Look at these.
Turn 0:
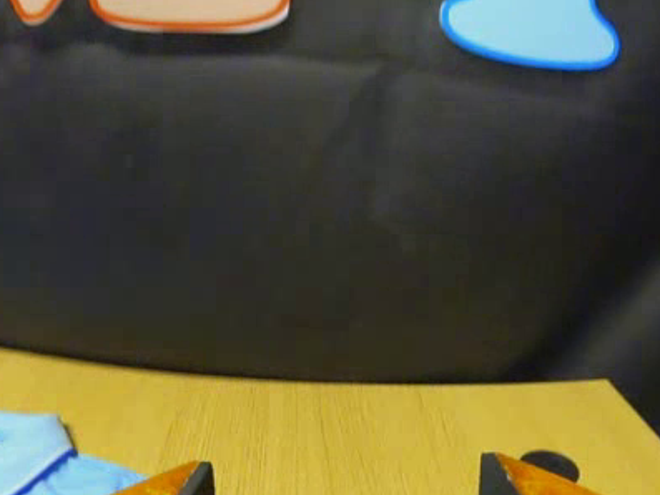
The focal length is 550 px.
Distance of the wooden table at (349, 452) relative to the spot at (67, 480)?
roughly 22 centimeters
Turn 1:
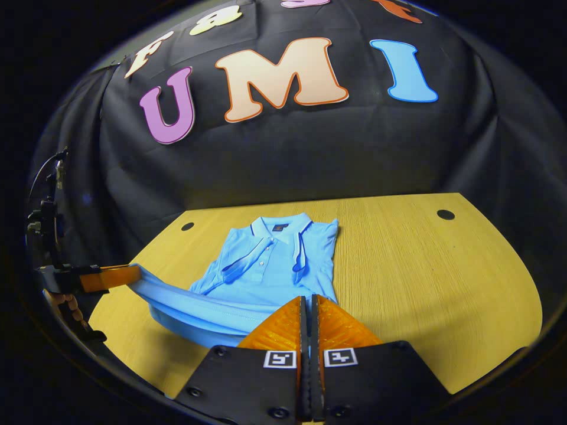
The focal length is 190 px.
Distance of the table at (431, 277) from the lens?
roughly 24 centimeters
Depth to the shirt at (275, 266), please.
roughly 37 centimeters
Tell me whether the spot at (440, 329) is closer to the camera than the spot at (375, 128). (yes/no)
yes
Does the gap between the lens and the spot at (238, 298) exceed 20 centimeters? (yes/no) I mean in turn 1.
yes
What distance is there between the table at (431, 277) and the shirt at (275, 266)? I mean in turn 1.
roughly 30 centimeters
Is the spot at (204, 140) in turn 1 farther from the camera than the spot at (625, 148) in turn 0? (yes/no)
yes
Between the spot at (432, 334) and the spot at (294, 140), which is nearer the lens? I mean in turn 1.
the spot at (432, 334)
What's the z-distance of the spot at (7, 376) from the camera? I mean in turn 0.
roughly 42 centimeters
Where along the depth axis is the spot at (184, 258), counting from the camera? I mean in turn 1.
roughly 46 centimeters
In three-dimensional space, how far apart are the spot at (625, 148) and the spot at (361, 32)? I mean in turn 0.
roughly 27 centimeters
